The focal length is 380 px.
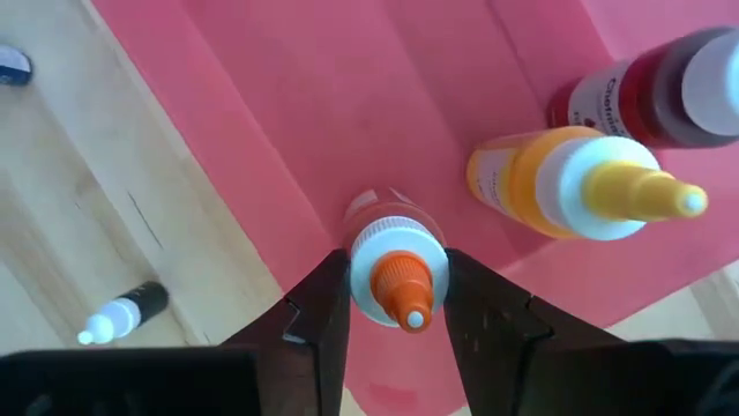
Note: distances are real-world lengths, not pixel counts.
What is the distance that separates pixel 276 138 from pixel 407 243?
118 mm

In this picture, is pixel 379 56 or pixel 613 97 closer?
pixel 613 97

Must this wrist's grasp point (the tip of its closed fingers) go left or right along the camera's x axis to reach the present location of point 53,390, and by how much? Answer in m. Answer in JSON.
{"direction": "left", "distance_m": 0.040}

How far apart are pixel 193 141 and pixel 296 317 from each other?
0.161 m

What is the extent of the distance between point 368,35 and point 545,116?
9.6 centimetres

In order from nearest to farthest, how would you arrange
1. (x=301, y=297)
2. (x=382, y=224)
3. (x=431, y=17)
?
1. (x=301, y=297)
2. (x=382, y=224)
3. (x=431, y=17)

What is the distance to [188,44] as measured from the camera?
0.621ft

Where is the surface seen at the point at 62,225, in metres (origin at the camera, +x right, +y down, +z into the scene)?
(-0.169, 0.010, 0.206)

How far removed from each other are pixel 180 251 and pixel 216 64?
0.332 feet

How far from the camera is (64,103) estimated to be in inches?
7.75

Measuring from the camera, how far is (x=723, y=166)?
18.5 cm

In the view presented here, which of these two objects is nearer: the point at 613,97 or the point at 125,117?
the point at 613,97

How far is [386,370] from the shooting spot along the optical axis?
204 millimetres

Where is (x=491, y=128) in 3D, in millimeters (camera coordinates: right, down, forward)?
(62, -39, 187)

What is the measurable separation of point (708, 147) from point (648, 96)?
22 millimetres

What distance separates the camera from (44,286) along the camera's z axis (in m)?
0.211

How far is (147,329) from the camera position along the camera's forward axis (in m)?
0.211

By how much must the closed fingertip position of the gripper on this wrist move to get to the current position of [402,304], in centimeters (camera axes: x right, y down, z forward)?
(-0.3, 0.4, -2.2)

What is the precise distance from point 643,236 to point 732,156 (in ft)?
0.185

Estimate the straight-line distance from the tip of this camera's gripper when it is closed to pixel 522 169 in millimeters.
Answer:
48

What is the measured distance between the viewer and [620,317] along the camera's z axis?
196mm

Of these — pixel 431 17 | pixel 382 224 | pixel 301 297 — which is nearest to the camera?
pixel 301 297

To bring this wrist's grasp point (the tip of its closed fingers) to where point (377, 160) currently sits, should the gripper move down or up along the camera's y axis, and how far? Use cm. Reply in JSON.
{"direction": "up", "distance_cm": 4.3}

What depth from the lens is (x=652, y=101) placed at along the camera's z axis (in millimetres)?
113

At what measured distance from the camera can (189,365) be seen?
3.4cm

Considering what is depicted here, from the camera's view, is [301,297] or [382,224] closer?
[301,297]

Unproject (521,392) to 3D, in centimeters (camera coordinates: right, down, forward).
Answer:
(2.8, 3.4, 6.8)
